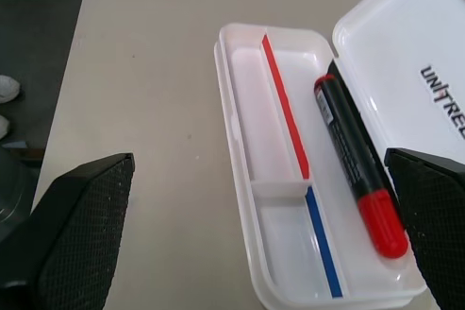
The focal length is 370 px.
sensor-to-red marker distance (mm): 229
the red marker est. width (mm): 18
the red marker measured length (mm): 127
